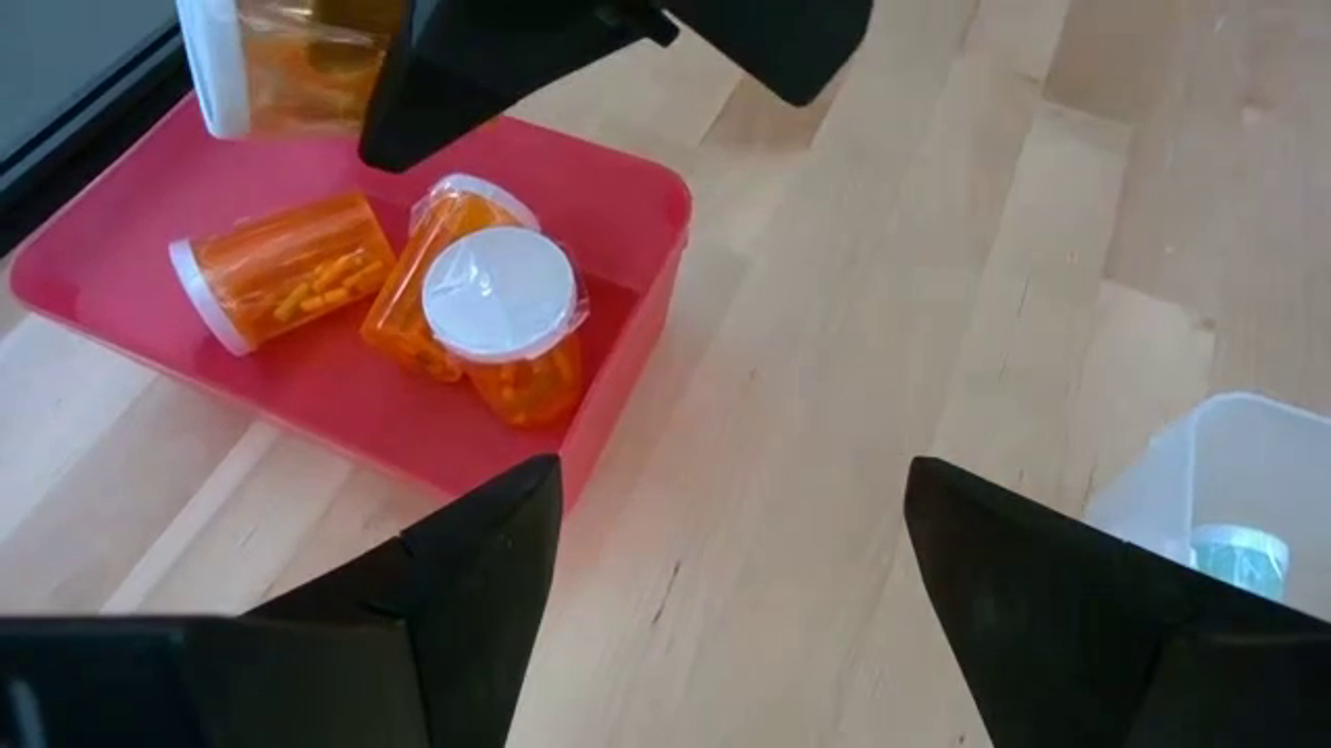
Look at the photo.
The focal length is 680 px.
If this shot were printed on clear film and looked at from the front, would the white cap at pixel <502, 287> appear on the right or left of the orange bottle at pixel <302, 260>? right
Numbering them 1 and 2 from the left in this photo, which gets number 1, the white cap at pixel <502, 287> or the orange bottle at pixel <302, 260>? the orange bottle
